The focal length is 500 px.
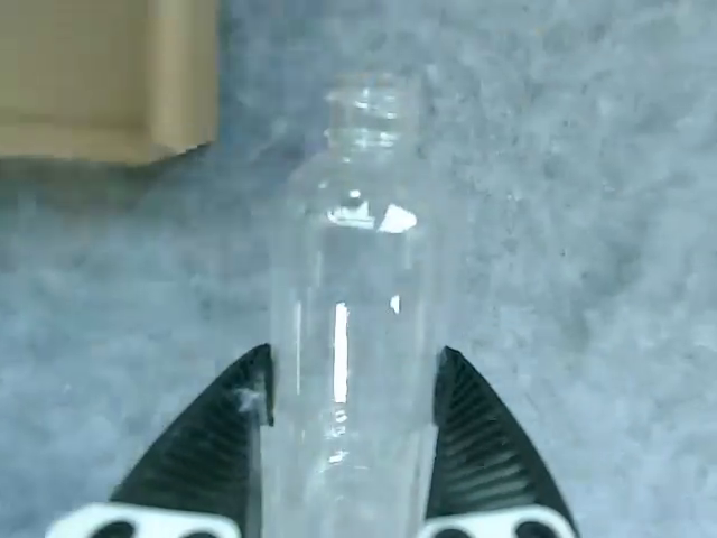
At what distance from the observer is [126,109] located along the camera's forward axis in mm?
152

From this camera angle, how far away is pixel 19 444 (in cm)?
18.8

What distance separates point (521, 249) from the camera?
167 mm

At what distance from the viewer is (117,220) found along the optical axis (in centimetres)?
16.3

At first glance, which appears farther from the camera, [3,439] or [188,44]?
[3,439]

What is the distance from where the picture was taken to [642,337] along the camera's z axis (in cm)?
17.7

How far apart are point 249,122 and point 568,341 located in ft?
0.424

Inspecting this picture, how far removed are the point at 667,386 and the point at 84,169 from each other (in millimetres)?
211

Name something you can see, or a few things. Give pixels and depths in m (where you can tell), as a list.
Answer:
- cardboard box [102, 80]: 0.149 m
- clear bottle [361, 223]

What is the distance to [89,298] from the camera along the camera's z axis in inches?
6.72

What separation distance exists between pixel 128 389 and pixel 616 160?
182mm

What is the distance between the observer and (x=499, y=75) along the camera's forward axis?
0.151m

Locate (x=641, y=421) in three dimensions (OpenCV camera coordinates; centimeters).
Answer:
(10.0, 5.6, 18.8)

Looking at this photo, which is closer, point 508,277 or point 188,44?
point 188,44

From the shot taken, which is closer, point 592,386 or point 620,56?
point 620,56

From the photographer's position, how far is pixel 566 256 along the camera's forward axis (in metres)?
0.168

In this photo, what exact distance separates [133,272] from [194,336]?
0.029 meters

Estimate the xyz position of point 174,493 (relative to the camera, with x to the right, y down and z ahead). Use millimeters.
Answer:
(-31, 35, 79)
